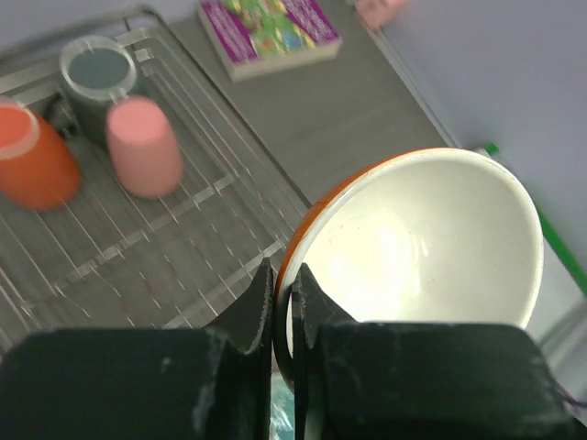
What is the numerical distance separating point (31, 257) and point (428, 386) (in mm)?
489

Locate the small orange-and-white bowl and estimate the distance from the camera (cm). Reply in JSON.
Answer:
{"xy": [422, 247], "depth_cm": 17.2}

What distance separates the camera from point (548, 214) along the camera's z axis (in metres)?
0.642

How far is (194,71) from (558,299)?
2.273 feet

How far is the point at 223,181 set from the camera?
0.500m

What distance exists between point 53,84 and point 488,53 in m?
0.664

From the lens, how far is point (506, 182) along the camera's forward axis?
13.4cm

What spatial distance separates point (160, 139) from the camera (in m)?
0.358

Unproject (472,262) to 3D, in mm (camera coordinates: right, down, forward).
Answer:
(83, 19, 166)

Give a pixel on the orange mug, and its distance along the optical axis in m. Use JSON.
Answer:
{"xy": [32, 160], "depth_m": 0.330}

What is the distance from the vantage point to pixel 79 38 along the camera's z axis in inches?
15.43

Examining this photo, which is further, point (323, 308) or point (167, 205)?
point (167, 205)

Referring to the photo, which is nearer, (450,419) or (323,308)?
(450,419)

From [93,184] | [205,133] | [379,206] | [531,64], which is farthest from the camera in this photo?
[531,64]

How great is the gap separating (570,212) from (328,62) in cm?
48.6

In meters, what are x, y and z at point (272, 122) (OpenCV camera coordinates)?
(-0.033, -0.152, 0.550)

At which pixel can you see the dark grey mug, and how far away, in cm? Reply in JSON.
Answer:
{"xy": [96, 73], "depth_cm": 37.3}

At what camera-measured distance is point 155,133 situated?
0.352m

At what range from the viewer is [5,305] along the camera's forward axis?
387mm

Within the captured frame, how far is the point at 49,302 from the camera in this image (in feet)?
1.309

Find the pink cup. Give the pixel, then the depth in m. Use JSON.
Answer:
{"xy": [144, 147], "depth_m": 0.353}
